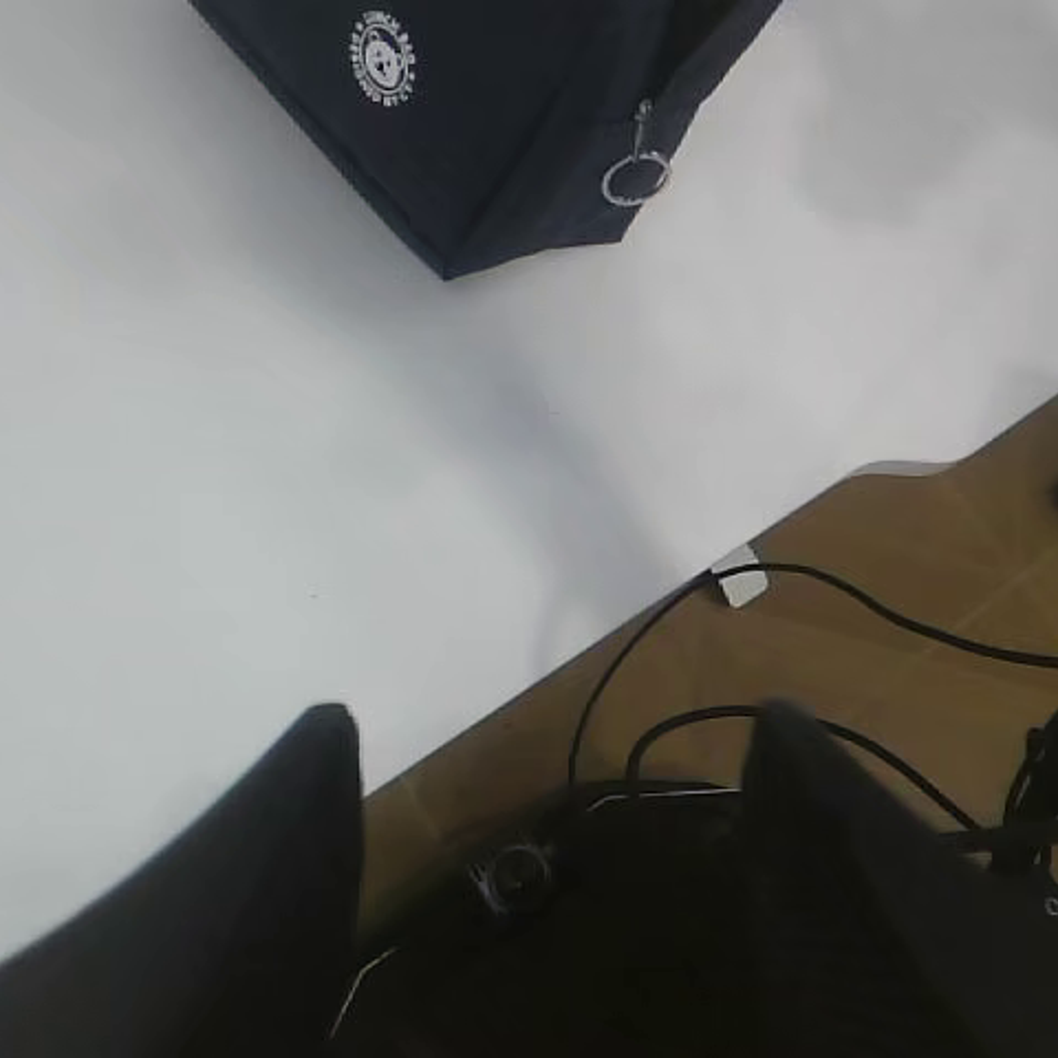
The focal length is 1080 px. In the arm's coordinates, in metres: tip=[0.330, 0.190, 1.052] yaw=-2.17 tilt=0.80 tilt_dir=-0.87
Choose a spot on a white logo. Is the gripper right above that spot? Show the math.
White logo: pixel (384, 60)
Going straight down, the gripper lands at: (318, 893)
Offset right in the image ≈ -0.008 m (measured parallel to the ground, though from here the point appears right of the landing spot)
Offset up in the image ≈ 0.294 m
Image right, in the arm's axes = (cos(yaw), sin(yaw)) = (cos(-2.17), sin(-2.17)) = (-0.564, -0.826)
Image up, in the arm's axes = (-sin(yaw), cos(yaw)) = (0.826, -0.564)
Move = offset right × image right + offset up × image up = -0.008 × (-0.564, -0.826) + 0.294 × (0.826, -0.564) = (0.247, -0.159) m
Goal = tip + move = (0.330, 0.190) + (0.247, -0.159) = (0.577, 0.031) m
Distance to move = √(0.247² + (-0.159)²) = 0.294 m
Lined up (within 0.02 m)? 0.294 ≥ 0.02, so no
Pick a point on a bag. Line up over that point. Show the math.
Bag: pixel (501, 131)
Going straight down, the gripper lands at: (318, 893)
Offset right in the image ≈ 0.036 m
Offset up in the image ≈ 0.262 m
Image right, in the arm's axes = (cos(yaw), sin(yaw)) = (cos(-2.17), sin(-2.17)) = (-0.564, -0.826)
Image up, in the arm's axes = (-sin(yaw), cos(yaw)) = (0.826, -0.564)
Move = offset right × image right + offset up × image up = 0.036 × (-0.564, -0.826) + 0.262 × (0.826, -0.564) = (0.196, -0.178) m
Goal = tip + move = (0.330, 0.190) + (0.196, -0.178) = (0.526, 0.012) m
Distance to move = √(0.196² + (-0.178)²) = 0.265 m
Lined up to begin with (within 0.02 m)? 0.265 ≥ 0.02, so no
